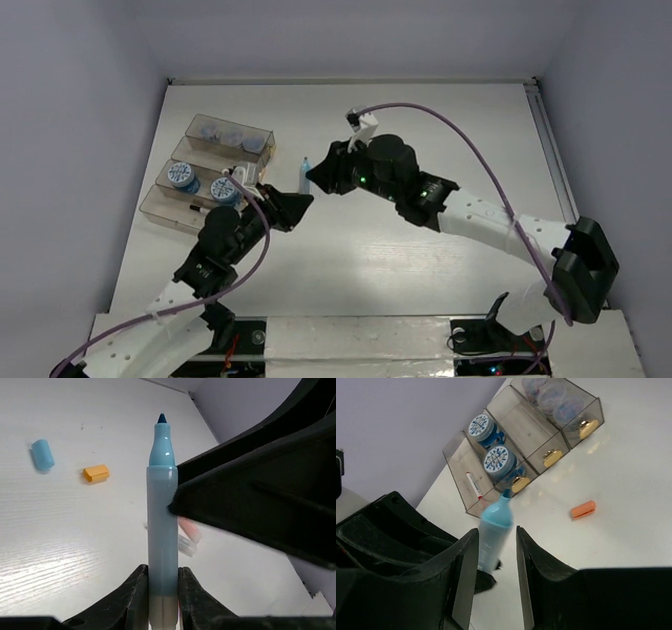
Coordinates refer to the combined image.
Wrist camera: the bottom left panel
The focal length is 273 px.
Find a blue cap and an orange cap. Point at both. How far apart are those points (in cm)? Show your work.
Blue cap: at (42, 454), depth: about 37.4 cm
Orange cap: at (96, 473), depth: about 41.7 cm
Gap in the image plane: about 6.5 cm
Depth gap = 41.7 - 37.4 = 4.3 cm
Straight-line distance = sqrt(gap in the image plane^2 + depth gap^2) = sqrt(6.5^2 + 4.3^2) = 7.8 cm
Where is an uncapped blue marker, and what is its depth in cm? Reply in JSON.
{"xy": [163, 537], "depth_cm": 12.2}
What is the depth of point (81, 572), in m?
0.342
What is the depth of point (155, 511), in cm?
11.9
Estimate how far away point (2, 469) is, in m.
0.340
